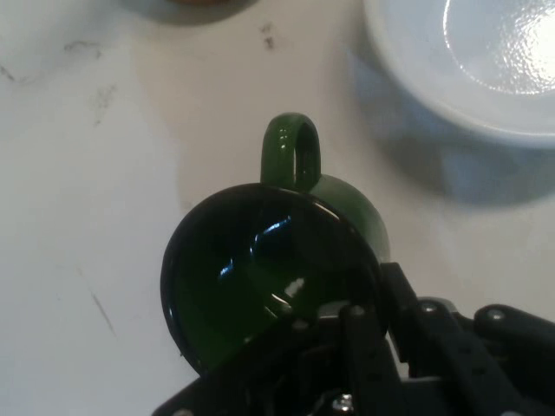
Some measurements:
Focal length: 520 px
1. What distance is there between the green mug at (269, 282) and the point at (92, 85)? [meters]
0.191 m.
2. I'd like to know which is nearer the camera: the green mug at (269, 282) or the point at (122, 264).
The green mug at (269, 282).
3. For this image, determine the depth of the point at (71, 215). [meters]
0.340 m.
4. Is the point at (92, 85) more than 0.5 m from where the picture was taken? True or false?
False.
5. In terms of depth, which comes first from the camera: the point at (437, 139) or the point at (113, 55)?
The point at (437, 139).
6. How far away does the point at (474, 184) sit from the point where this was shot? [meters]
0.267 m.
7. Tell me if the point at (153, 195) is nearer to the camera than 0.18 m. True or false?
False.
